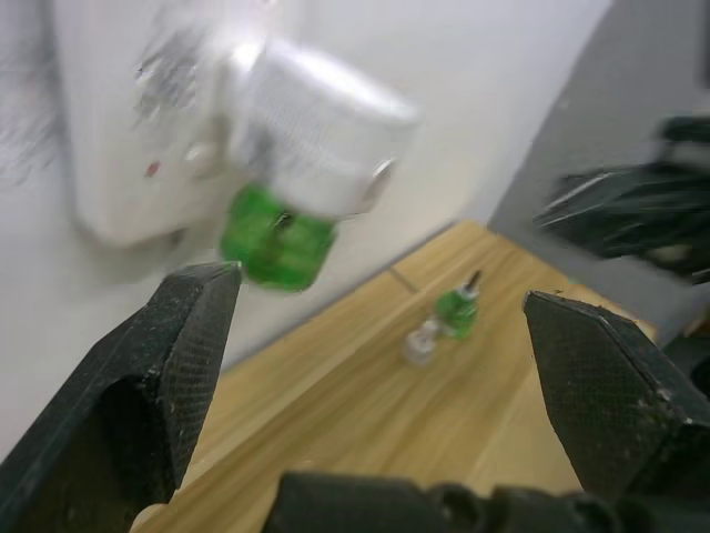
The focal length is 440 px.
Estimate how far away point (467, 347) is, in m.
0.42
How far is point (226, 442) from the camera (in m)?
0.31
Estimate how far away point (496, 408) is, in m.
0.37
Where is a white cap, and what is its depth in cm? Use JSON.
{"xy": [336, 130], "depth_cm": 12.9}
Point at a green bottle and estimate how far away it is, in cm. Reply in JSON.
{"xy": [457, 305], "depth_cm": 45.7}
